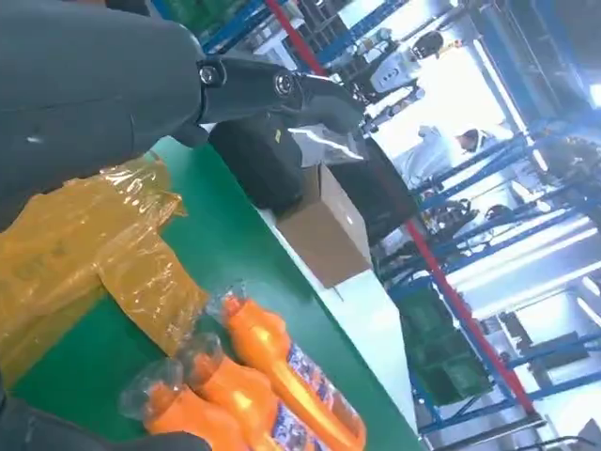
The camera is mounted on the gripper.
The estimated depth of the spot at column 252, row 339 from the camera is fifty centimetres.
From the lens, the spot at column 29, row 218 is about thirty-six centimetres away.
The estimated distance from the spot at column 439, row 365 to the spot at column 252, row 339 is two hundred sixty centimetres.
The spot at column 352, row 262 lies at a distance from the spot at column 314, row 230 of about twelve centimetres.
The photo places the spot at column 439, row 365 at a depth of two hundred seventy-eight centimetres.
